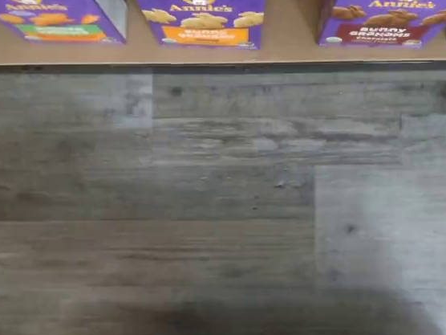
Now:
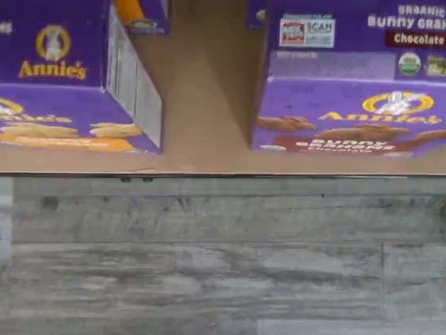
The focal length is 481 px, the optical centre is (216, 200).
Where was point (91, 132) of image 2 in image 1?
[234, 22]
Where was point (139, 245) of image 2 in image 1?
[237, 118]
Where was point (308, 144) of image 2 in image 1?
[357, 33]
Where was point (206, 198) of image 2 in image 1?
[281, 87]
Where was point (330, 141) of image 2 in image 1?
[371, 29]
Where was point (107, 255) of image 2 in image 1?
[215, 125]
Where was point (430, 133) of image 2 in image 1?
[429, 18]
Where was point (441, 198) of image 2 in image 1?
[441, 83]
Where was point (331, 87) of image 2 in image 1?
out of view
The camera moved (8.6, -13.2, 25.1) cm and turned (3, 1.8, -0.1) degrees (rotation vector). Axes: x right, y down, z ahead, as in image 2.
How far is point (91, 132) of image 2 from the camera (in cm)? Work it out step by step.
Match in image 1: (234, 22)
Lens distortion: small
With the camera's turn undone = (234, 22) rotated by (-3, -1.8, 0.1) degrees = (219, 50)
Parallax in x = 219 - 91 = 128 px
Pixels from centre = 219 - 216 = 3 px
Depth = (focal length * move right - pixels from centre * move ahead) / parallax = (481 * 8.6 - 3 * 25.1) / 128 = (4136.6 - 75.3) / 128 = 4061.3 / 128 = 31.7 cm
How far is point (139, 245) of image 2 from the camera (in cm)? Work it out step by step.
Match in image 1: (237, 118)
Lens distortion: small
With the camera's turn undone = (237, 118) rotated by (-3, -1.8, 0.1) degrees = (222, 144)
Parallax in y = 144 - 245 = -101 px
Pixels from centre = 144 - 200 = -56 px
Depth = (focal length * move down - pixels from centre * move ahead) / parallax = (481 * (-13.2) - (-56) * 25.1) / (-101) = (-6349.2 - (-1405.6)) / (-101) = -4943.6 / (-101) = 48.9 cm
